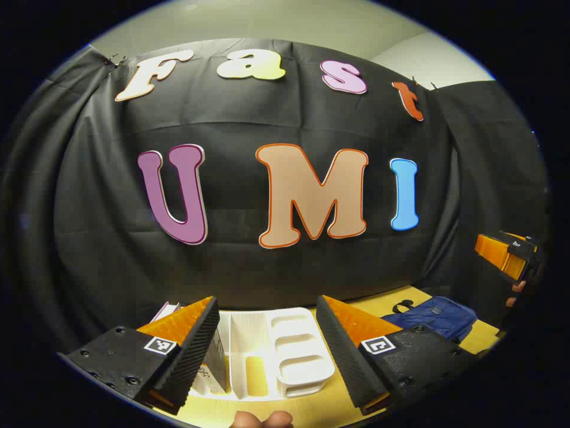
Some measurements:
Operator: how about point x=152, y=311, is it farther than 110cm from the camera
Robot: no
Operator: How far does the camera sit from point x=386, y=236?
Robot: 61.2cm
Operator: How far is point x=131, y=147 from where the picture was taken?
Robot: 41.5cm
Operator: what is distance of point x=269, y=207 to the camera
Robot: 51.9cm
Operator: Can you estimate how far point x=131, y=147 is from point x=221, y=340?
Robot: 68.2cm
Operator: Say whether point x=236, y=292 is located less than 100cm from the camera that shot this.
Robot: yes
